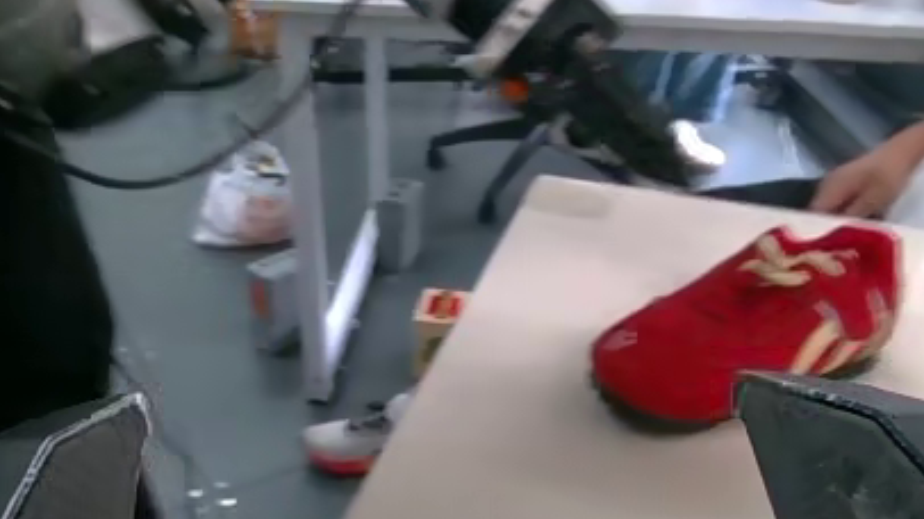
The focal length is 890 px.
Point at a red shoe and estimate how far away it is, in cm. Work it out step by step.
Location: (804, 308)
Opposite edges: (594, 380), (898, 271)
Size in the image = √((898 − 594)² + (380 − 271)²) = 323 px
Real size ≈ 15.3 cm
Distance from the camera = focal length × real size ÷ size in the image = 890 × 15.3 ÷ 323 = 42.2 cm
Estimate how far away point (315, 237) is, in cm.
137.8
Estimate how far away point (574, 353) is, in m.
0.452
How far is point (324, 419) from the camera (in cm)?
148.0
